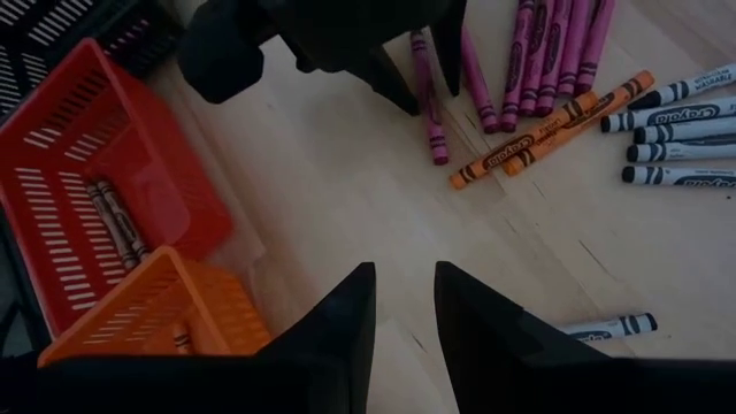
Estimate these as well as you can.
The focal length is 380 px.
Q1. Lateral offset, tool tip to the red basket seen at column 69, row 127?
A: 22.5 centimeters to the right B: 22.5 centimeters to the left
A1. B

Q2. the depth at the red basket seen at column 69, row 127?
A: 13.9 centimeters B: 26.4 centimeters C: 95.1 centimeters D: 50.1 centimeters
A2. B

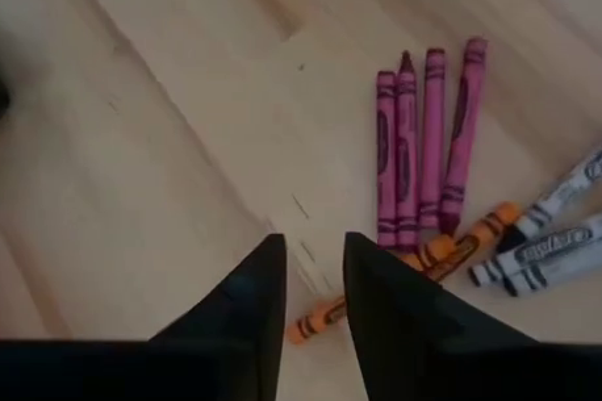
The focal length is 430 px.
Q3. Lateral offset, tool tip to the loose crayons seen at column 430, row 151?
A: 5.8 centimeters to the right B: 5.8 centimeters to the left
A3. A

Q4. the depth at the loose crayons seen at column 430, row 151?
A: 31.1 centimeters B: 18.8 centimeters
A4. B

